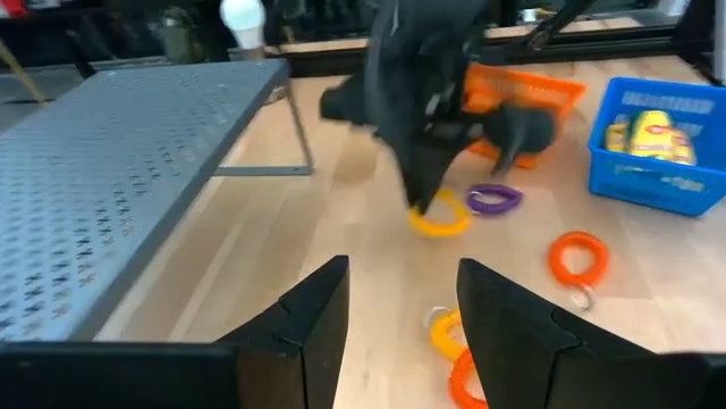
lateral offset of the blue basket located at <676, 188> from the gripper fingers?
A. 0.26 metres left B. 0.26 metres right
B. 0.26 metres right
Along the line the hand is pointing, how far ahead of the fingertips does the yellow packet located at <651, 140> lie?
A. 0.38 metres B. 0.27 metres
B. 0.27 metres
Would a 0.27 metres advance of the TCP along its approach vector fall short of the blue basket?
A. No B. Yes
A. No
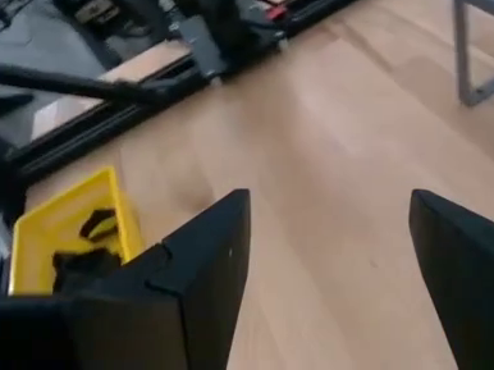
lateral offset of the yellow basket located at <46, 229> from the gripper fingers?
A. 0.27 metres right B. 0.27 metres left
B. 0.27 metres left
Along the line the hand is pointing, how far ahead of the fingertips does the yellow basket located at <46, 229> lie?
A. 0.03 metres B. 0.28 metres C. 0.13 metres D. 0.06 metres
B. 0.28 metres
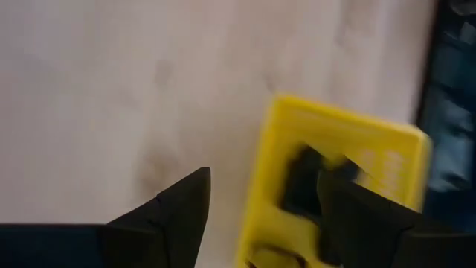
lateral offset of the yellow basket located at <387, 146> from the gripper fingers?
A. 0.10 metres right B. 0.10 metres left
A. 0.10 metres right
Along the line the hand is pointing, how far ahead of the fingertips does the yellow basket lie?
A. 0.20 metres B. 0.07 metres C. 0.12 metres D. 0.04 metres
B. 0.07 metres
